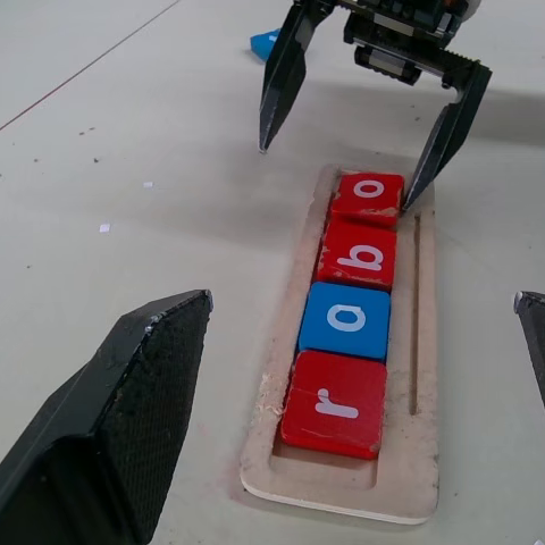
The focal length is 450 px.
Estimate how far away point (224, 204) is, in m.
0.224
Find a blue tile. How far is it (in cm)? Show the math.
Position in the image: (344, 317)
Opposite edges: (305, 315), (387, 325)
Apparent size = √((387 - 305)² + (325 - 315)²) = 83 px
Real size ≈ 3.1 cm
Depth = focal length · real size / apparent size = 450 · 3.1 / 83 = 16.8 cm
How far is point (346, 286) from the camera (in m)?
0.181
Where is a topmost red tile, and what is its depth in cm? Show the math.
Position in the image: (367, 198)
Opposite edges: (336, 192), (400, 202)
Apparent size = √((400 - 336)² + (202 - 192)²) = 65 px
Real size ≈ 3.0 cm
Depth = focal length · real size / apparent size = 450 · 3.0 / 65 = 20.8 cm
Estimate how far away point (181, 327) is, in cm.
8.5
